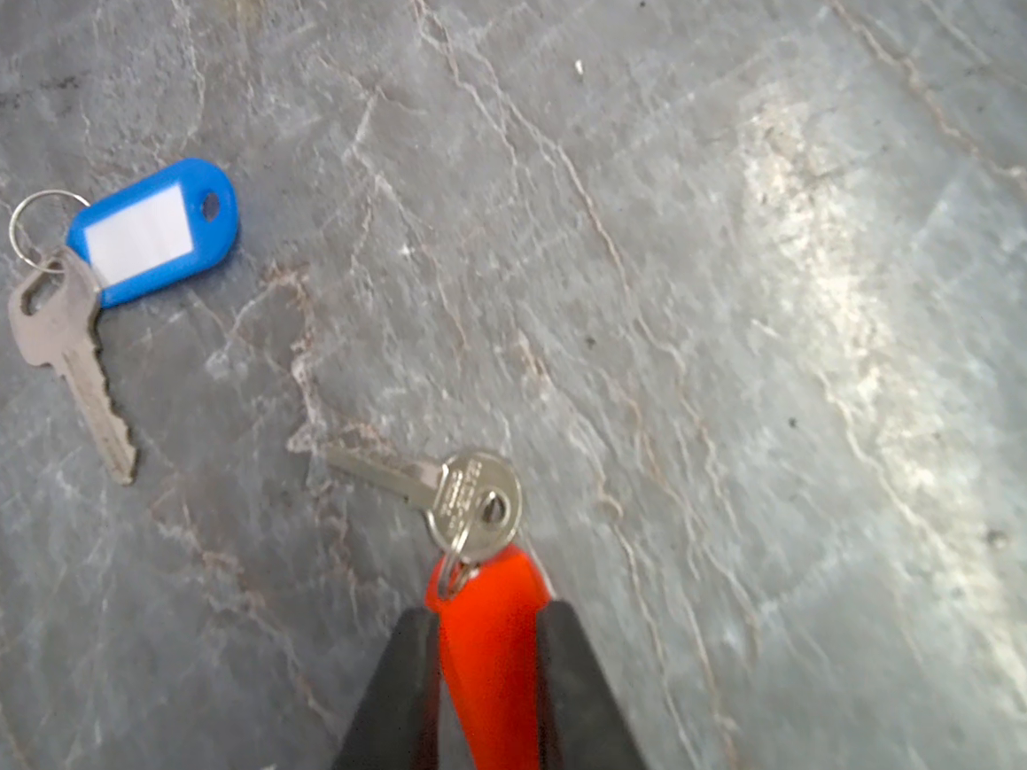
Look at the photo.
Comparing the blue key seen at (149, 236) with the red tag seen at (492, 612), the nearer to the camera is the red tag.
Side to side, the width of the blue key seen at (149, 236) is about 1 in.
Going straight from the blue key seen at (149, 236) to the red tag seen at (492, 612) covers 4 in.
